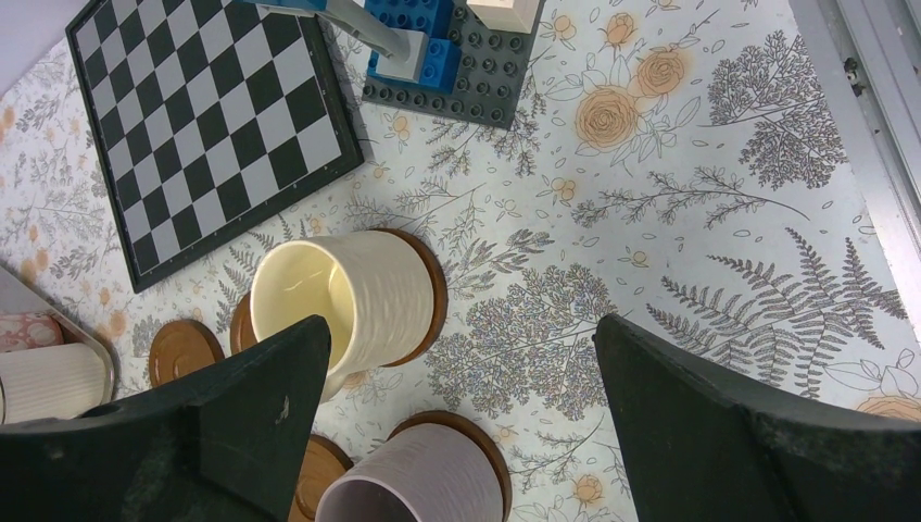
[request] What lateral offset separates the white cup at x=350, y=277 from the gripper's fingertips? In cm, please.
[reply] Left by 7 centimetres
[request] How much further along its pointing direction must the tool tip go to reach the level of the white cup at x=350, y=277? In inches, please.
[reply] 4 inches
